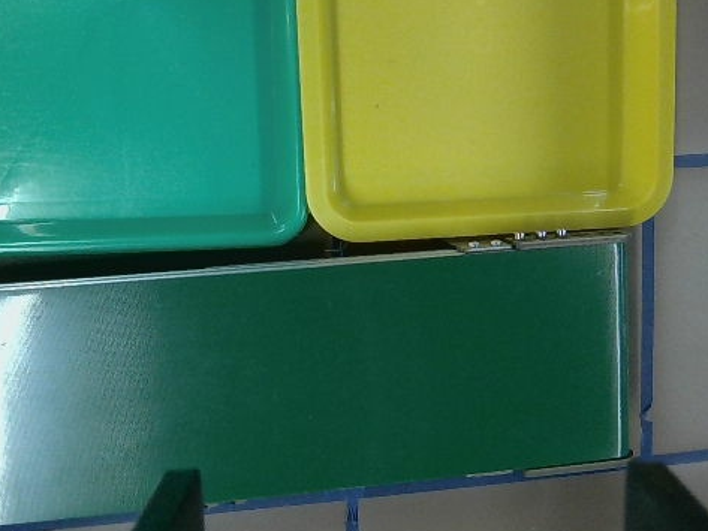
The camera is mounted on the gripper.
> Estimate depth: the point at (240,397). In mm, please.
444 mm
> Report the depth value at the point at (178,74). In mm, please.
472 mm
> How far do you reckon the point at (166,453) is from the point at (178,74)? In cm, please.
25.1 cm
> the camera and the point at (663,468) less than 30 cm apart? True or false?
true
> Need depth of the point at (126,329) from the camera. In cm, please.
43.0 cm
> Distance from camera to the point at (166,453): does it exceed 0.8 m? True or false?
false
